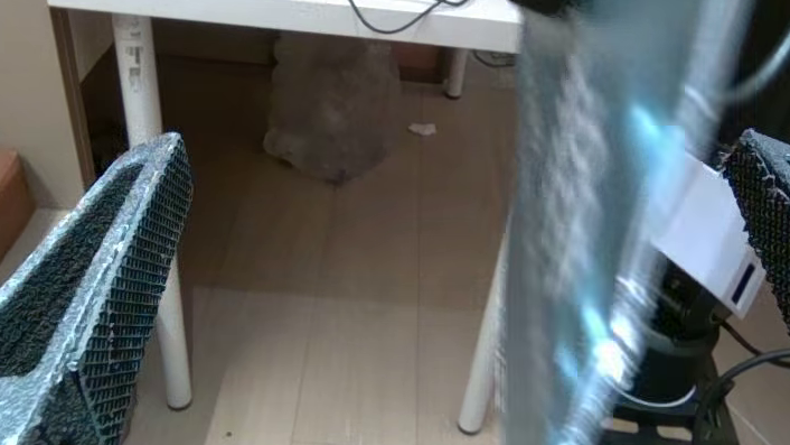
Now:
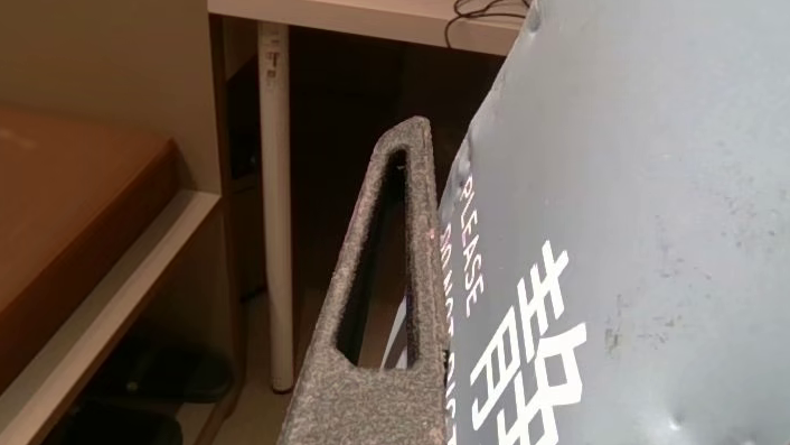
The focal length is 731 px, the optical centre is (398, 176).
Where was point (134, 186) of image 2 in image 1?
out of view
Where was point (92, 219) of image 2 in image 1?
out of view
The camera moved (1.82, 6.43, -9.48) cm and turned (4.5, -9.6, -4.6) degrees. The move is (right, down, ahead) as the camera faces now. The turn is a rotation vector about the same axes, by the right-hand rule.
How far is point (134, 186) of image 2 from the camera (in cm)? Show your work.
Same point in image 1: out of view, so can't triangulate
Depth by eye ≈ 88.3 cm
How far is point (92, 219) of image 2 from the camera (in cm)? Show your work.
Same point in image 1: out of view, so can't triangulate
Depth by eye ≈ 80.9 cm
